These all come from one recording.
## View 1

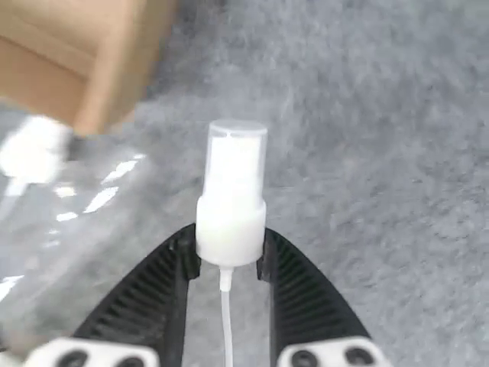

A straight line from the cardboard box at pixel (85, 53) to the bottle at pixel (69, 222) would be 9.2 centimetres long.
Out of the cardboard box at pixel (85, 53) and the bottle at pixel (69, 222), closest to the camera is the cardboard box.
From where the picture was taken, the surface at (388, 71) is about 16.0 centimetres away.
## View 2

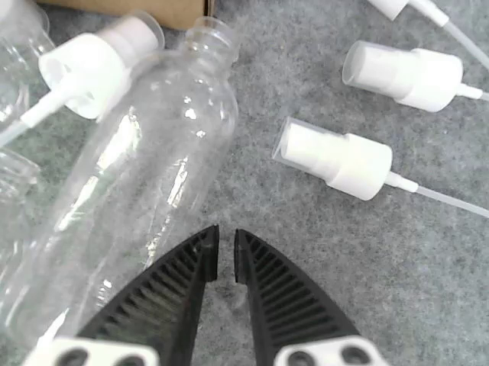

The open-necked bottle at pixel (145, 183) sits 13.6 centimetres from the camera.
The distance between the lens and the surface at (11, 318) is 12.6 centimetres.
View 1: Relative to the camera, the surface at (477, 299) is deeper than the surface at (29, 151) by 4.2 centimetres.
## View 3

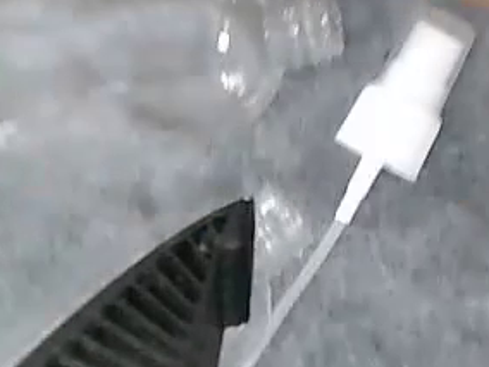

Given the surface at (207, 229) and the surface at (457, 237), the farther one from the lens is the surface at (457, 237).
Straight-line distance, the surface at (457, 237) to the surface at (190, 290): 11.5 centimetres.
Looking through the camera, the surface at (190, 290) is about 11.6 centimetres away.
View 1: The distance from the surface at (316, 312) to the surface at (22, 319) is 21.9 centimetres.
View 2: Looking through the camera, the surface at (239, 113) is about 14.5 centimetres away.
